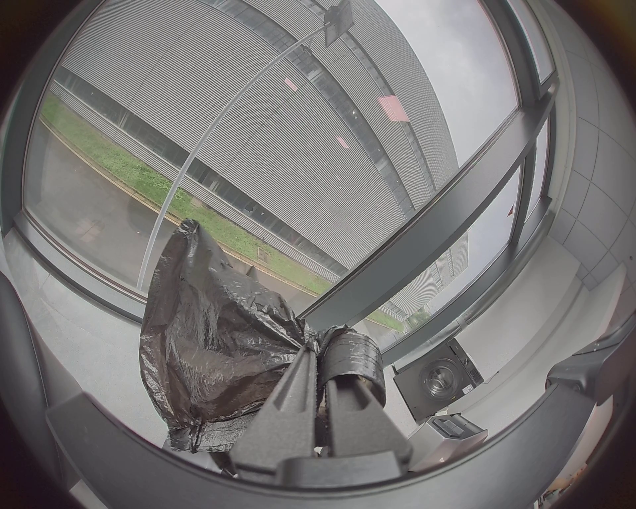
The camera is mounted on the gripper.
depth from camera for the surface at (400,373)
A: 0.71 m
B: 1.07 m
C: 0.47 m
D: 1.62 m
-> D
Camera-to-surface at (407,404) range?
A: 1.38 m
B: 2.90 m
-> A
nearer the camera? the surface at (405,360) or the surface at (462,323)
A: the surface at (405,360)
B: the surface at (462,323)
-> B
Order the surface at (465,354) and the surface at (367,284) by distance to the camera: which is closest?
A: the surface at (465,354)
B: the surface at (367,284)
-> B
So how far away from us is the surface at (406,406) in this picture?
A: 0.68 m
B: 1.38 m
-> B
